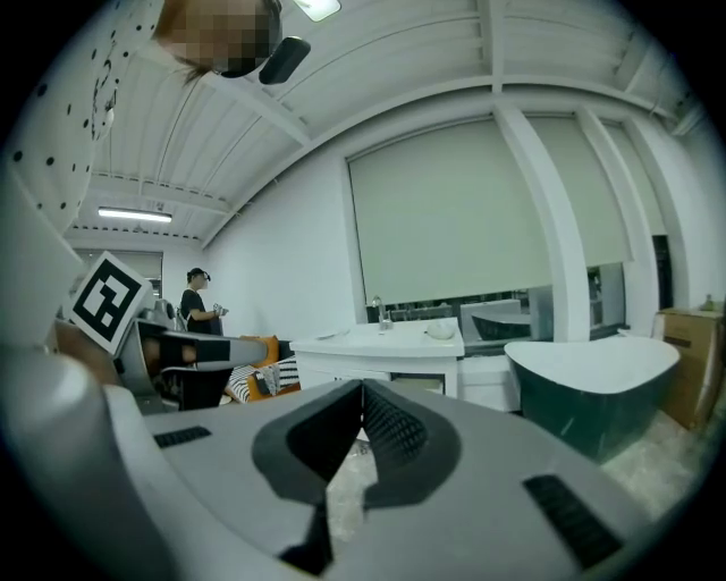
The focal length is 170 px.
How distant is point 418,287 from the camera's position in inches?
58.30

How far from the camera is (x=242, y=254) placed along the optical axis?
7.536 ft

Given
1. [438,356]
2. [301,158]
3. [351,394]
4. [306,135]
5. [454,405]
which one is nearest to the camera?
[454,405]

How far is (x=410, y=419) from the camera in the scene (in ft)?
0.21

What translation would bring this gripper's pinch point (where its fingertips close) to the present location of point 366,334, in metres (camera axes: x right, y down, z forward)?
(0.027, 0.256, 1.029)

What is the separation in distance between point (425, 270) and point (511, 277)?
29.30 inches

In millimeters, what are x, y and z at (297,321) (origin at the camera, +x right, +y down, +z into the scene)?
(-718, 358, 1764)

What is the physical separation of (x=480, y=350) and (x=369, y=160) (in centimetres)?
214.6

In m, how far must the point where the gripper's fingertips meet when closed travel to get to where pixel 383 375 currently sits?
0.83

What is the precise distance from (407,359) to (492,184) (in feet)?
5.41

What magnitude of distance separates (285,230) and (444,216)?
1.73m

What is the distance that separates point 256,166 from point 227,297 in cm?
214.3

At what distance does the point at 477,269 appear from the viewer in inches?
50.61

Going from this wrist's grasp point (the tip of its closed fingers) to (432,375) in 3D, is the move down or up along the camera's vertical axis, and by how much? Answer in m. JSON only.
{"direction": "down", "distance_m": 0.370}

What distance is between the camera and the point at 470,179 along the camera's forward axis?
1268 millimetres

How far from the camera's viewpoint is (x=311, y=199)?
1728 mm

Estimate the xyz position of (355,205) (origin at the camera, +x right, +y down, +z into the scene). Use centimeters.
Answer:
(-9.0, -88.4, 171.8)

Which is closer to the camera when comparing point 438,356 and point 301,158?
point 438,356

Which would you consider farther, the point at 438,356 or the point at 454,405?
the point at 438,356

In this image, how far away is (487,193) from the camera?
47.72 inches

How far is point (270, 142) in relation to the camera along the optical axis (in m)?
1.46

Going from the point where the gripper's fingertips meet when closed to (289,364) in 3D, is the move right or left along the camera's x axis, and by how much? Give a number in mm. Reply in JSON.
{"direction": "left", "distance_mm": 642}

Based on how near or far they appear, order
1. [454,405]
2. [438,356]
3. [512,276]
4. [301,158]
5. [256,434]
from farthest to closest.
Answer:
[301,158]
[512,276]
[438,356]
[454,405]
[256,434]

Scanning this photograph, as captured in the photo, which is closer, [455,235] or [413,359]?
[413,359]

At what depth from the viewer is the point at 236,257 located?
2.38 m

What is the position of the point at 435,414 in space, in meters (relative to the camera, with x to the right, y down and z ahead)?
(0.032, 0.056, 0.063)

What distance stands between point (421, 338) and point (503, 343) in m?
0.79
